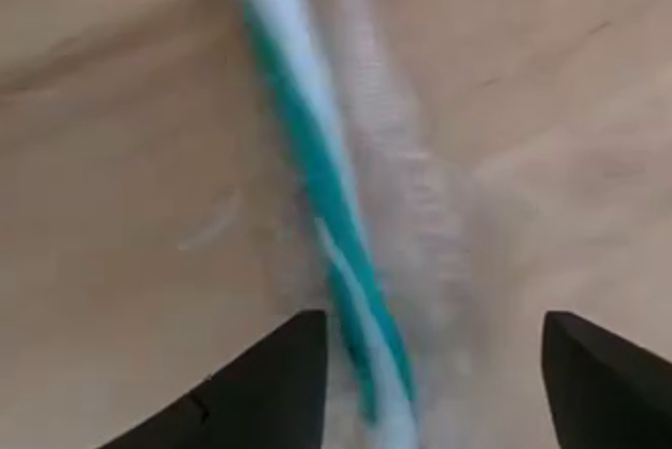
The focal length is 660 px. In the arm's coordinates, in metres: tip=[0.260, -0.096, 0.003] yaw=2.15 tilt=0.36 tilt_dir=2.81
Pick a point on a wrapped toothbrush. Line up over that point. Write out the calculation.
Wrapped toothbrush: at (325, 226)
Where the gripper would land: (411, 324)
Gap right in the picture ≈ -0.018 m
Gap up in the picture ≈ 0.020 m
Picture right, in the arm's axes = (cos(yaw), sin(yaw)) = (cos(2.15), sin(2.15)) = (-0.547, 0.837)
Picture up, in the arm's axes = (-sin(yaw), cos(yaw)) = (-0.837, -0.547)
Move = gap right × picture right + gap up × picture up = -0.018 × (-0.547, 0.837) + 0.020 × (-0.837, -0.547) = (-0.007, -0.026) m
New position = tip + move = (0.260, -0.096) + (-0.007, -0.026) = (0.253, -0.122) m
Length of the move = √((-0.007)² + (-0.026)²) = 0.027 m
Lined up already (within 0.02 m)? 0.027 ≥ 0.02, so no
